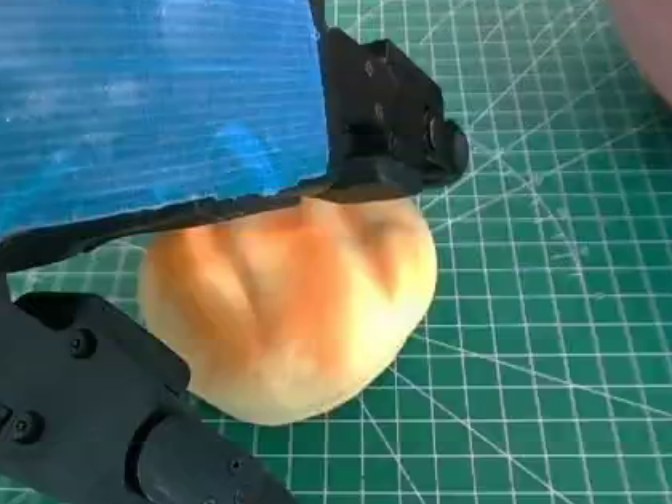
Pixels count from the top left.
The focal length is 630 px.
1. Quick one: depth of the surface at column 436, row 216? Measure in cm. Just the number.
20.6
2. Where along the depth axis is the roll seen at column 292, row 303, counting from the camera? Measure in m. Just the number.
0.140
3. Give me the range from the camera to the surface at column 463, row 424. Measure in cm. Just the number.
16.7
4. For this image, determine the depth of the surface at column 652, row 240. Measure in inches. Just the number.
7.8
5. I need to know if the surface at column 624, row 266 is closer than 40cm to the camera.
Yep.
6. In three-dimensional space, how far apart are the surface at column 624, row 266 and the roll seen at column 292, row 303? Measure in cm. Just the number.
11.2
